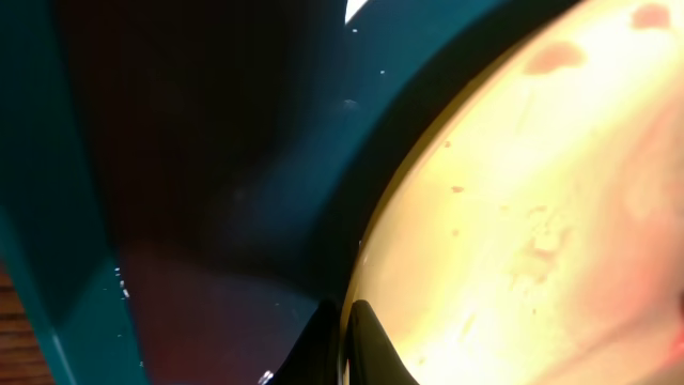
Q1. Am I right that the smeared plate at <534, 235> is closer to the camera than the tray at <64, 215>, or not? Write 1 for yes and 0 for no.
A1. 0

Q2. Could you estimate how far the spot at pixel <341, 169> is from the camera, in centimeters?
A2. Maybe 8.4 cm.

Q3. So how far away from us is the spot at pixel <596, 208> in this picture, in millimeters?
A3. It's about 101 mm away.

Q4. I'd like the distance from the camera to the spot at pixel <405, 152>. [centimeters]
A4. The camera is 8.5 cm from the spot at pixel <405, 152>.

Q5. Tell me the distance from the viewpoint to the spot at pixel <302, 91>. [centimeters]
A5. Its depth is about 7.6 cm.

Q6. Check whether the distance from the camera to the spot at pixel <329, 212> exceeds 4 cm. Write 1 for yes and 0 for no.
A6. 1

